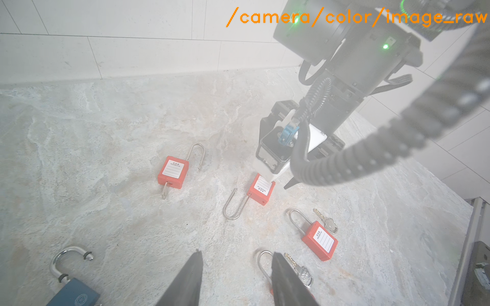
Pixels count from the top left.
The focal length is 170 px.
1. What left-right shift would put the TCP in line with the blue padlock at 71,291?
Estimate: 0.175 metres left.
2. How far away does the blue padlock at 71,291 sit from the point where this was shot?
Roughly 0.182 metres from the viewpoint.
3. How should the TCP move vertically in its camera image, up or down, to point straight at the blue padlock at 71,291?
Down, toward the blue padlock at 71,291.
